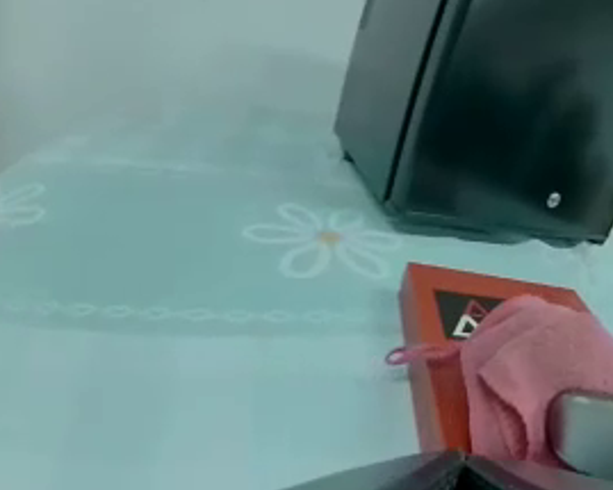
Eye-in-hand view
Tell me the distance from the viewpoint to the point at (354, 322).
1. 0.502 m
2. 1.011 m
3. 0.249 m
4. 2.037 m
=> 3
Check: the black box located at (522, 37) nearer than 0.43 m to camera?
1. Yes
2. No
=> 1
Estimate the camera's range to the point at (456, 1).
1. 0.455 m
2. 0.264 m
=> 2
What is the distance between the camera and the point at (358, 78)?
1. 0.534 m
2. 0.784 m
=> 1
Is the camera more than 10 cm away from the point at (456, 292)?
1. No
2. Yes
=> 2
